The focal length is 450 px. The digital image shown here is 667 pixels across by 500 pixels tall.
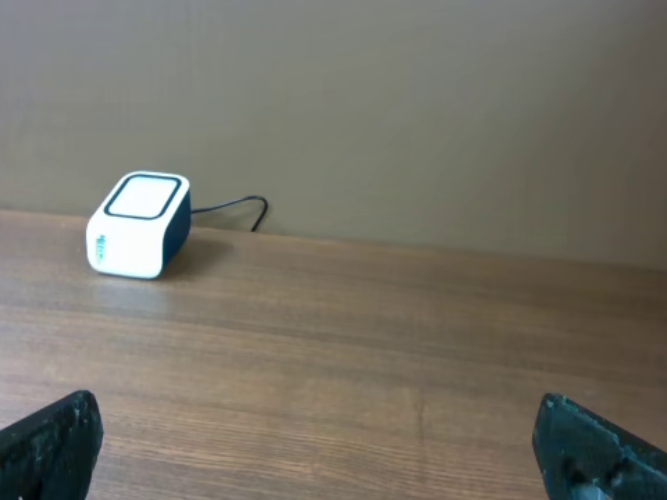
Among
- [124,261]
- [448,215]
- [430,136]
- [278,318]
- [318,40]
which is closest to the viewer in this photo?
[278,318]

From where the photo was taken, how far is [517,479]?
31.2cm

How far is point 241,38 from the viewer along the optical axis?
0.550m

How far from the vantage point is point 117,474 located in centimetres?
28.4

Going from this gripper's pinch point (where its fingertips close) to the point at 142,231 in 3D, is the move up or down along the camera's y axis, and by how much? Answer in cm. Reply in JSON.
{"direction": "up", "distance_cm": 5.5}

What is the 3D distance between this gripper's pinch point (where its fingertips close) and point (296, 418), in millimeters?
266

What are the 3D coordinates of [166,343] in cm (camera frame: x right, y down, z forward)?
(-15.3, 8.6, 40.6)

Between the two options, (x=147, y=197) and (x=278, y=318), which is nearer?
(x=278, y=318)

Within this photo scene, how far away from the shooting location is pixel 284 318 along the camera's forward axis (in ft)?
1.509

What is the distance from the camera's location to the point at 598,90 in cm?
56.1

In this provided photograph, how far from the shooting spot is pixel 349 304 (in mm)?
497

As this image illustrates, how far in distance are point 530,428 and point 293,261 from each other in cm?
32.5

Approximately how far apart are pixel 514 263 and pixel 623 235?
6.32 inches

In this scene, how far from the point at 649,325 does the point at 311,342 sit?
15.04 inches

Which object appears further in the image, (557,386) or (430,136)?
(430,136)

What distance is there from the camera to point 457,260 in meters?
0.621

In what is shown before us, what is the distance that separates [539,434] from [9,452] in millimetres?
97

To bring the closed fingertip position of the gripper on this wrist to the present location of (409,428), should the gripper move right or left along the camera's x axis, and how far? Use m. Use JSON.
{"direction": "right", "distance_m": 0.061}

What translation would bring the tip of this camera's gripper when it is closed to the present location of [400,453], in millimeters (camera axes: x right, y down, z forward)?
(51, 111, 227)

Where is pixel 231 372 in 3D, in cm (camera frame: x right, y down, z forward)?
(-8.7, 10.4, 38.0)

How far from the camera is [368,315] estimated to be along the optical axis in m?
0.480

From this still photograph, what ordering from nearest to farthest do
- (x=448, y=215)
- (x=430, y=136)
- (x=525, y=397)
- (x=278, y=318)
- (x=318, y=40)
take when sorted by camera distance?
1. (x=525, y=397)
2. (x=278, y=318)
3. (x=318, y=40)
4. (x=430, y=136)
5. (x=448, y=215)

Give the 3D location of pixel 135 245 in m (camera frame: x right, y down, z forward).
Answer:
(-0.215, -0.005, 0.481)

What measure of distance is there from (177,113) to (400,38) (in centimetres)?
30.2

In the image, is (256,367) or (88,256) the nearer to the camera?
(256,367)

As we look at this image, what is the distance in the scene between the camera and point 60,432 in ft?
0.258

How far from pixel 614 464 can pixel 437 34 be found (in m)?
0.558
